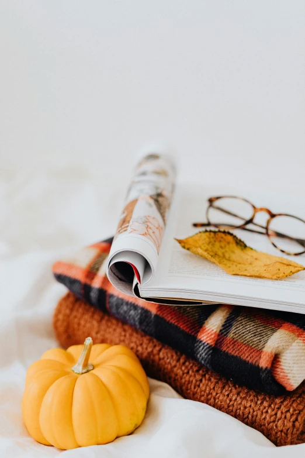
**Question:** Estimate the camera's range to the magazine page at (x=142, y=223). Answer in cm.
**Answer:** 63.7 centimetres

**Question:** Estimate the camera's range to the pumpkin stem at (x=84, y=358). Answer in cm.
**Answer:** 59.8 centimetres

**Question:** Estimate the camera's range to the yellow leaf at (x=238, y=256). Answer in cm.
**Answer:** 64.5 centimetres

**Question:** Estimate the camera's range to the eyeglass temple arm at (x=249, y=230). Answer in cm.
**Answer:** 71.5 centimetres

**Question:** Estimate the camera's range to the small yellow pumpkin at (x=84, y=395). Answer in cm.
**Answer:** 57.0 centimetres

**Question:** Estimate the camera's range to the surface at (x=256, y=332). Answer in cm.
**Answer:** 58.9 centimetres

